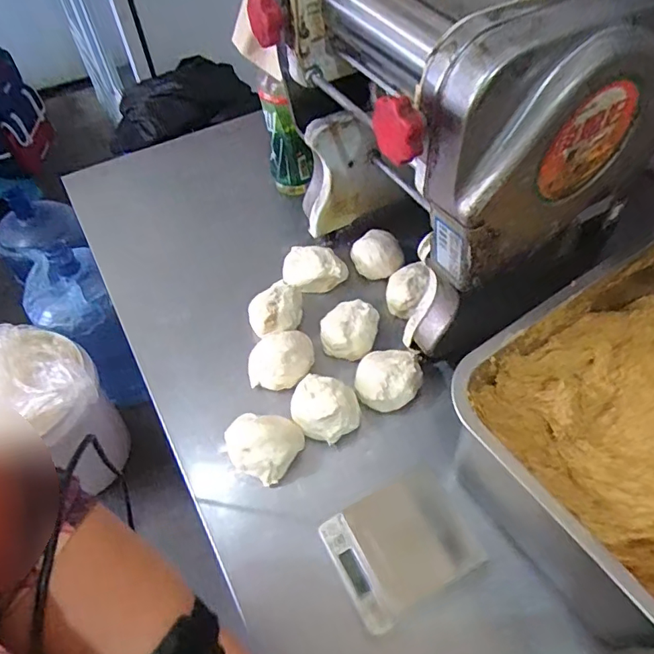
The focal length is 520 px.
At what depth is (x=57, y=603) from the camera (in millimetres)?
293

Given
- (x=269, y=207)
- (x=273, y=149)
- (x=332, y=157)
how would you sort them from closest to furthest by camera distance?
(x=332, y=157) → (x=273, y=149) → (x=269, y=207)

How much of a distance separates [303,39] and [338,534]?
47.2 cm

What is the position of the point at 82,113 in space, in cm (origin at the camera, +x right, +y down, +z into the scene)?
(-106.5, -93.1, 227.0)

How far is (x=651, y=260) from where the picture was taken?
0.529 m

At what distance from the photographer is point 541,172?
0.382m

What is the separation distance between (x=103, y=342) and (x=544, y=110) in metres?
1.157

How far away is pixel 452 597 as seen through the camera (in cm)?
45.2

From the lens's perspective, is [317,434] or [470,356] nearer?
[470,356]

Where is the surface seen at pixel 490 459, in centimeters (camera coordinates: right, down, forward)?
(15.9, 12.9, 49.9)

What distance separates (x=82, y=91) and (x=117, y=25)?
1059 millimetres

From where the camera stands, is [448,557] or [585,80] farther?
[448,557]

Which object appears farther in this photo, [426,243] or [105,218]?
[105,218]

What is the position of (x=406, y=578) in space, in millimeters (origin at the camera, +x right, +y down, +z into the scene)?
(72, 226, 465)

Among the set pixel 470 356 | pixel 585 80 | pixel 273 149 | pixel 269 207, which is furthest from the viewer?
pixel 269 207

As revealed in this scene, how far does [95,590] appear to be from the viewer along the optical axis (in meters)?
0.305

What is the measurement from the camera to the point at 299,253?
2.235ft

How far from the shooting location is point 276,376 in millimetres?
568

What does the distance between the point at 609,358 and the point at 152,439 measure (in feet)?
3.777

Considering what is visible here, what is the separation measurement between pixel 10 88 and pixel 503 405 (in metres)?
1.737

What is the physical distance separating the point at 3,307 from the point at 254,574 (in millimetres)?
1488

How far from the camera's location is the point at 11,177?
1740mm

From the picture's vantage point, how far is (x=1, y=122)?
5.180 ft
